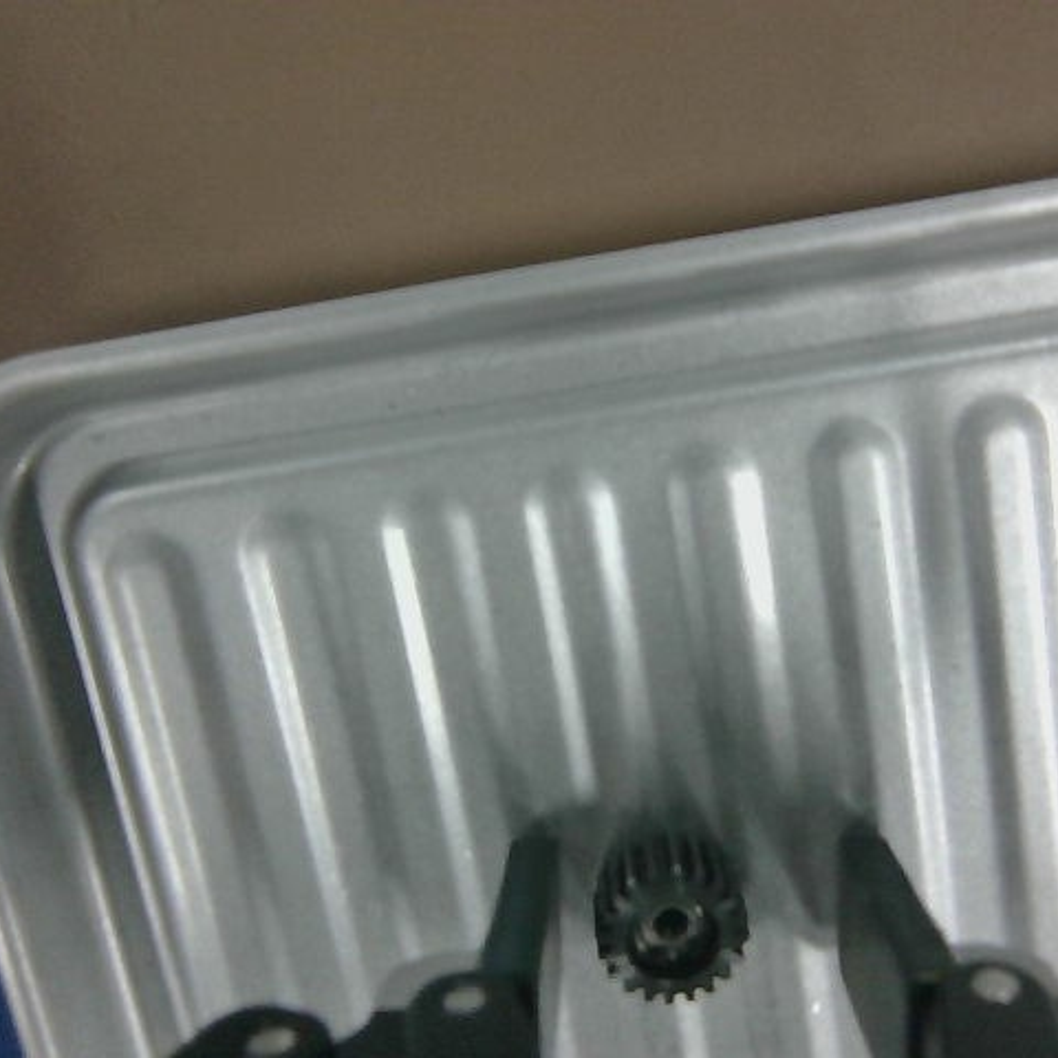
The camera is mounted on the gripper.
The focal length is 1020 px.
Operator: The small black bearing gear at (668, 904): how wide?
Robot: 0.8 inches.
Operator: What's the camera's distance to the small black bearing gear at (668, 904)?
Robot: 5.6 inches.
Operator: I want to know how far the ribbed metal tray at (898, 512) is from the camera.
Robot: 5.6 inches.
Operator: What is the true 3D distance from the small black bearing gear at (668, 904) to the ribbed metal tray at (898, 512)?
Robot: 2.5 inches.
